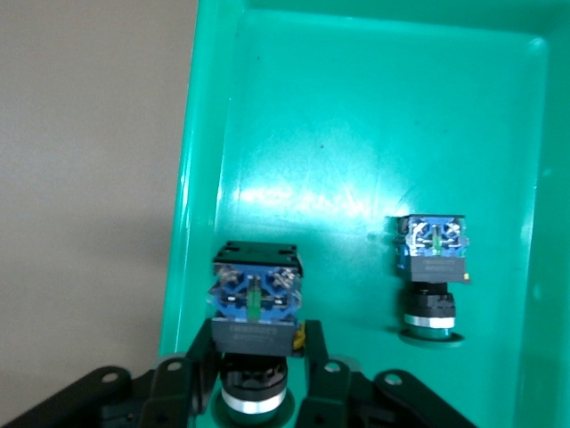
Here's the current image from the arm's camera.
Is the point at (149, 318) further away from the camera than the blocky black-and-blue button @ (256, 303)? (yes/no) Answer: yes
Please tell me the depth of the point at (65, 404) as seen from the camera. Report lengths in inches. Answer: 3.8 in
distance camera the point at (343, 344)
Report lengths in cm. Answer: 22.8 cm
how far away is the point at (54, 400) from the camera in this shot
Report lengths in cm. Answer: 10.0 cm
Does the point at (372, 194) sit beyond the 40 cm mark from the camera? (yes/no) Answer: no
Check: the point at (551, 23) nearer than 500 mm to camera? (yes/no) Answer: yes
